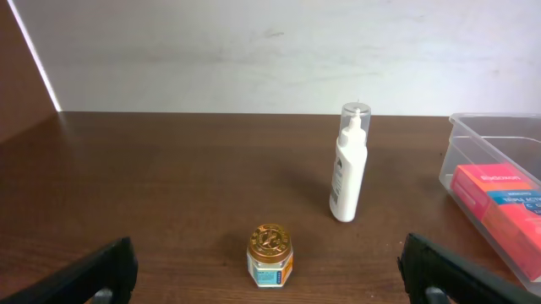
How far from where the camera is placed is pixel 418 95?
1.958 feet

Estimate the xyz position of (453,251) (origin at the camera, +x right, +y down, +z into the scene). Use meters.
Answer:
(0.201, 0.110, 0.302)

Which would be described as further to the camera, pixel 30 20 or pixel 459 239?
pixel 30 20

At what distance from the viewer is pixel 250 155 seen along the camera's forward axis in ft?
1.57

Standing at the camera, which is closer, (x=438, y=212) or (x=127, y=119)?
(x=438, y=212)

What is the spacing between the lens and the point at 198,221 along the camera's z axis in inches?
13.59

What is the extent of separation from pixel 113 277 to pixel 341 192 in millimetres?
270

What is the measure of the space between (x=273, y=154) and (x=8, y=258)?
0.36 m

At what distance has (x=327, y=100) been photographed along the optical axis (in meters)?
0.62

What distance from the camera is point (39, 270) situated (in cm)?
28.6

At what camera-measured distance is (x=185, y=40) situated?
0.57m

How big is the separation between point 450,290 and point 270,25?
0.56 meters

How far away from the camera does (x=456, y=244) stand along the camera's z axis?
0.31m

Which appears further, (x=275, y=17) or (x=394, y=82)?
(x=394, y=82)

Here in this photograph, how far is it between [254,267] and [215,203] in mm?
140

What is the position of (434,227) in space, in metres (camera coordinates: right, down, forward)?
(0.196, 0.091, 0.332)

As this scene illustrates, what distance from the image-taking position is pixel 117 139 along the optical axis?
53.8 cm
